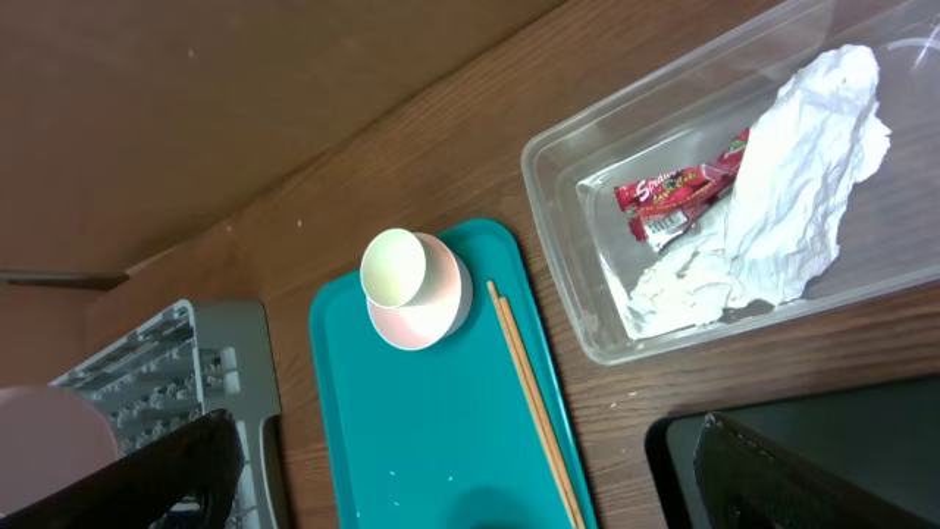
What is the projected distance from the fingertips to the red shiny snack wrapper at (664, 200) along the approach direction? Roughly is fine. -> around 30 cm
How far forward along the tool axis does the small white cup at (400, 269) sit relative to the gripper's fingertips? Roughly is fine. -> around 34 cm
Please find the distance between the small pale pink round dish at (413, 325) and the gripper's fingertips. Roughly is fine. -> around 40 cm
Sideways, where's the red shiny snack wrapper at (664, 200) compared to the fingertips? Roughly is fine. -> 16 cm right
Is the small white cup at (400, 269) right of the gripper or left of it? -> left
